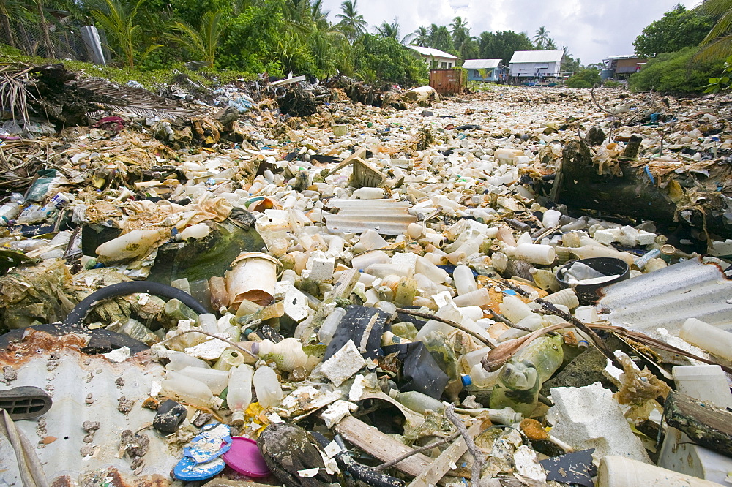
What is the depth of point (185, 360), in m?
1.713
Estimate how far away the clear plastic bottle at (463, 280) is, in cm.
270.5
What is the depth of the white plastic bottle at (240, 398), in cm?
153.3
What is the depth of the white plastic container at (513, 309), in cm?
235.9
